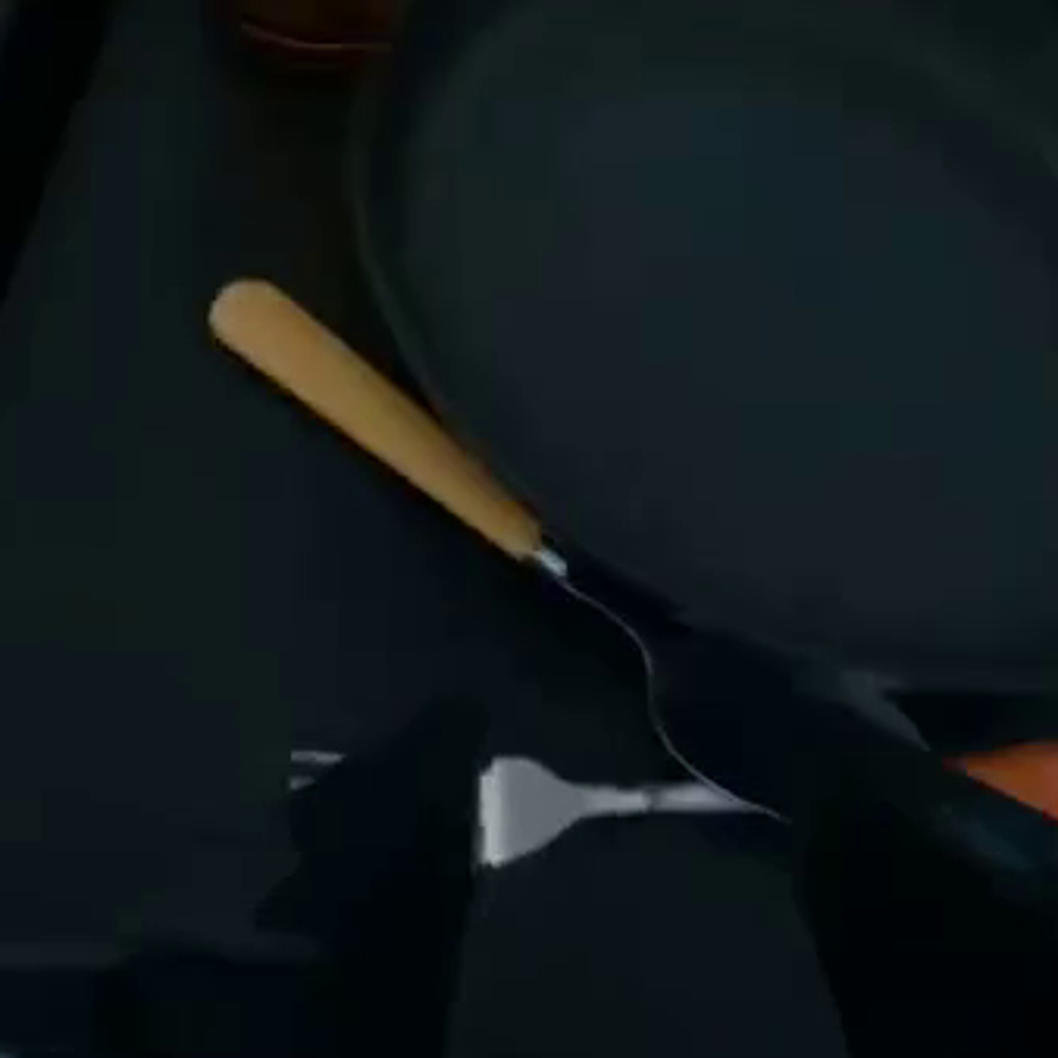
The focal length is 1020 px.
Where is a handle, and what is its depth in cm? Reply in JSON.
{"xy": [261, 323], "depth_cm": 23.2}
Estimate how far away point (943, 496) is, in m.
0.248
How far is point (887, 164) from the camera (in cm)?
29.3
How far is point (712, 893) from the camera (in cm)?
20.5
